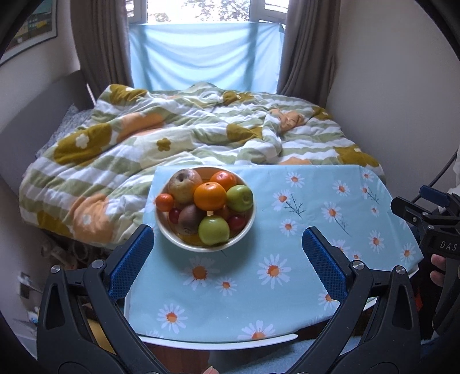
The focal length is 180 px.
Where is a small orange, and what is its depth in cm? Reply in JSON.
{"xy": [210, 196], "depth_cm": 30.2}
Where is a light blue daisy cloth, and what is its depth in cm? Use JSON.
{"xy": [262, 288], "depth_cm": 25.9}
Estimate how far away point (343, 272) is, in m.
0.060
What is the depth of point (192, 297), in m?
0.243
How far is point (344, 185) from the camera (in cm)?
43.1
